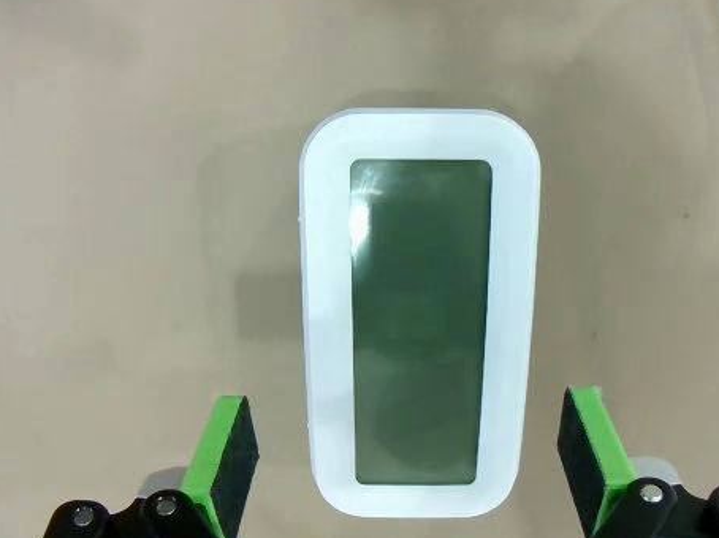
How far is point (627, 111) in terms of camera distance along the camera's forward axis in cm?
19.4

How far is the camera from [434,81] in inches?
7.75

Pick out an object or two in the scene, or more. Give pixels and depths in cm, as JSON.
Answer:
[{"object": "unwrapped clock", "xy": [418, 310], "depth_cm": 17.1}, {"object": "counter", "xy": [100, 168], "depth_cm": 21.2}]

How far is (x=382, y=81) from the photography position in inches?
7.79

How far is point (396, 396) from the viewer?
0.179m

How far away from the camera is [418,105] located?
7.84 inches

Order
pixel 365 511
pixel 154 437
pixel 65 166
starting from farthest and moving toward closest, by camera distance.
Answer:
pixel 154 437
pixel 65 166
pixel 365 511

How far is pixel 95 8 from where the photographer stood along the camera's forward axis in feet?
0.644

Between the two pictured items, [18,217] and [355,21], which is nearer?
[355,21]

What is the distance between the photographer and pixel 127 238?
21.9cm

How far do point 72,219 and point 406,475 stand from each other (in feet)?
0.539

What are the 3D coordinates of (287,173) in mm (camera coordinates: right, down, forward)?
(-27, -35, 209)

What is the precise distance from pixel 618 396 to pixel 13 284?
269 mm

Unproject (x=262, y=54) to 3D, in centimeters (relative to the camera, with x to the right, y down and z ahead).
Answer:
(-3.6, -7.7, 19.8)

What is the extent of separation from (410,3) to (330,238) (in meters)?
0.092

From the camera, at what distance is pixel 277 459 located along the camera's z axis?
0.240 meters

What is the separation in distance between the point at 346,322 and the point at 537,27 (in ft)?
0.408

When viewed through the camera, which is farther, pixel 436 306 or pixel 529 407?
pixel 529 407
